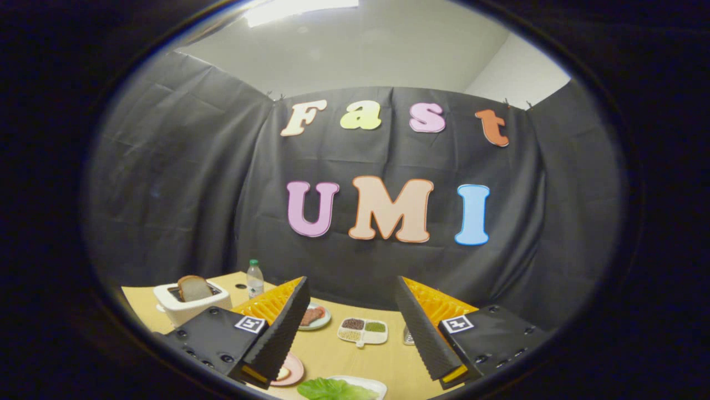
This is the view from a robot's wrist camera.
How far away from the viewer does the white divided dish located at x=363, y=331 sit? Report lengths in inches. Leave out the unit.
17.8
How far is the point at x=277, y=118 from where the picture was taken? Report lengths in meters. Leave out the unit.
1.043
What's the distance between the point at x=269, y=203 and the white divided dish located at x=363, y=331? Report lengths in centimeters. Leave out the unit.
84.6
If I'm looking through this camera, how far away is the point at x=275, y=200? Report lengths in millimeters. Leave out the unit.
917
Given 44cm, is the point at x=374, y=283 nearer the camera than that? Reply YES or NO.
NO
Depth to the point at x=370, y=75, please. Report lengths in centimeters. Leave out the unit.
141.6
